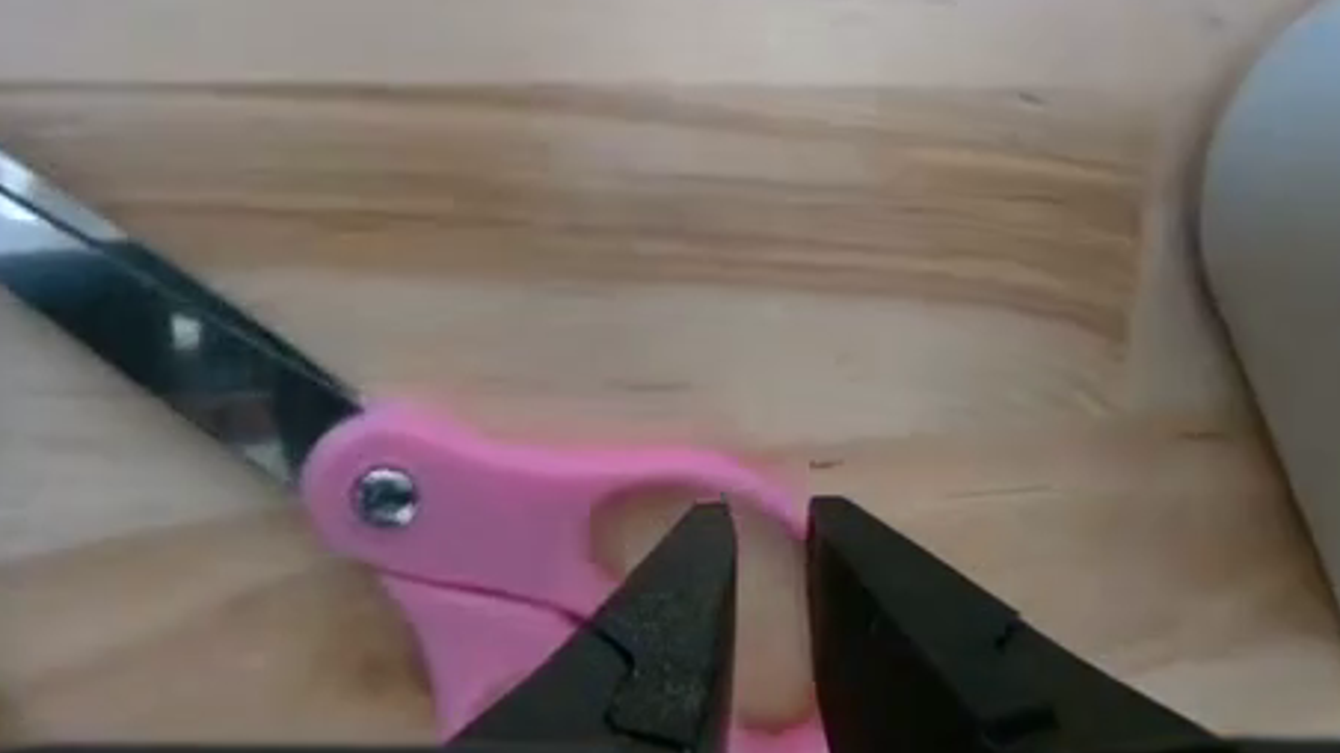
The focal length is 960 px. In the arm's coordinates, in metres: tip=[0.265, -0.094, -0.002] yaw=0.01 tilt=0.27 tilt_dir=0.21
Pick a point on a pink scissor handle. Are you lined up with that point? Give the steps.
Pink scissor handle: pixel (502, 508)
Where the gripper would land: (753, 515)
Offset right in the image: about -0.029 m
Offset up in the image: about 0.005 m
Image right, in the arm's axes = (cos(yaw), sin(yaw)) = (cos(0.01), sin(0.01)) = (1.000, 0.010)
Image up, in the arm's axes = (-sin(yaw), cos(yaw)) = (-0.010, 1.000)
Move = offset right * image right + offset up * image up = -0.029 * (1.000, 0.010) + 0.005 * (-0.010, 1.000) = (-0.029, 0.005) m
Goal = tip + move = (0.265, -0.094) + (-0.029, 0.005) = (0.236, -0.089) m
Length of the move = sqrt((-0.029)^2 + 0.005^2) = 0.029 m
Lined up (within 0.02 m)? 0.029 >= 0.02, so no
